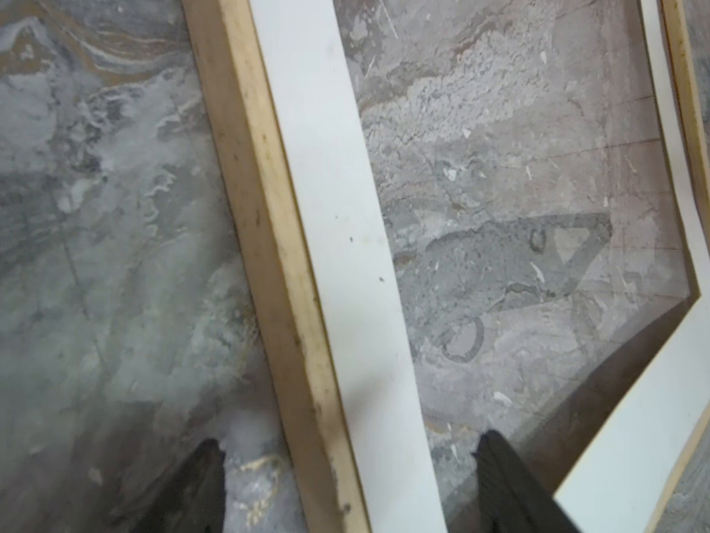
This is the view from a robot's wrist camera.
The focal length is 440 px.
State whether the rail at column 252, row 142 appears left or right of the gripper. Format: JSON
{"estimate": "left"}
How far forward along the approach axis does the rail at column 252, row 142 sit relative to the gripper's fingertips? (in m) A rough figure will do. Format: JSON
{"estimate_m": 0.03}
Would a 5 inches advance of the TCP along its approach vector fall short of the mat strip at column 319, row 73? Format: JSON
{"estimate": false}
